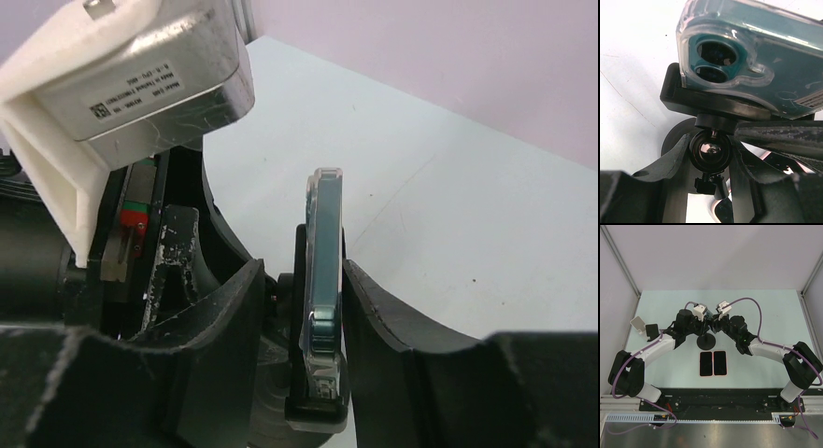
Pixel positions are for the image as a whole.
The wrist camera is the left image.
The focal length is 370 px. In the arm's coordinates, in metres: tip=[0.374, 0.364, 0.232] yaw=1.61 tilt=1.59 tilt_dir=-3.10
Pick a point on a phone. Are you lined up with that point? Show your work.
Phone: pixel (324, 271)
Going straight down, the gripper lands at: (324, 405)
Gap right in the image ≈ 0.010 m
Gap up in the image ≈ -0.013 m (as if seen from straight overhead; perspective puts the point's pixel above the landing spot)
Image right, in the arm's axes = (cos(yaw), sin(yaw)) = (cos(1.61), sin(1.61)) = (-0.039, 0.999)
Image up, in the arm's axes = (-sin(yaw), cos(yaw)) = (-0.999, -0.039)
Move = gap right × image right + gap up × image up = 0.010 × (-0.039, 0.999) + (-0.013) × (-0.999, -0.039) = (0.013, 0.010) m
Goal = tip + move = (0.374, 0.364) + (0.013, 0.010) = (0.387, 0.374) m
Length of the move = √(0.013² + 0.010²) = 0.016 m
Lined up (within 0.02 m)? 0.016 < 0.02, so yes
